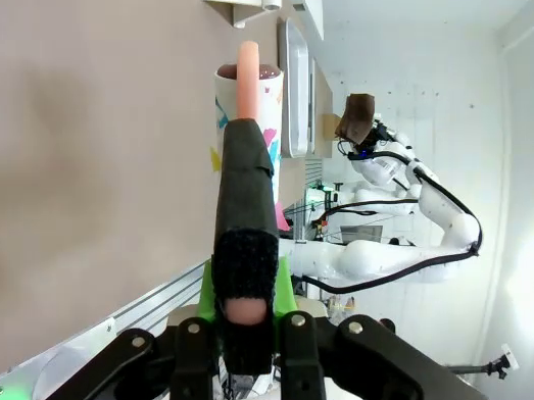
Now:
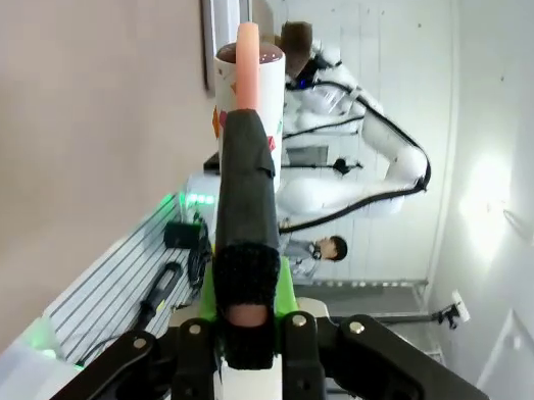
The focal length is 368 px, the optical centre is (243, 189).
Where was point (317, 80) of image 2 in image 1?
[377, 150]
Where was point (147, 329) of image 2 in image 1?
hidden
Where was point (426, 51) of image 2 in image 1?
[478, 131]
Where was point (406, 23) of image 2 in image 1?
[459, 104]
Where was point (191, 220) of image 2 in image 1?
hidden
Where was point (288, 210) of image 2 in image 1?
[345, 273]
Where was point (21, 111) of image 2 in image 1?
[146, 117]
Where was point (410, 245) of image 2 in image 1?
[458, 328]
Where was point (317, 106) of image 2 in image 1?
[376, 176]
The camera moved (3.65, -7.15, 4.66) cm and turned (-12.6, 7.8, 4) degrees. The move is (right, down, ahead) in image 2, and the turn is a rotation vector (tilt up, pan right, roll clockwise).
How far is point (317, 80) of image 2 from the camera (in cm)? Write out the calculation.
Match in image 1: (377, 150)
Lens distortion: too large to triangulate
Depth by eye ≈ 113.9 cm
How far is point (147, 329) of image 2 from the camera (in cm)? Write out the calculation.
Match in image 1: hidden, so can't triangulate
Depth by eye ≈ 81.4 cm
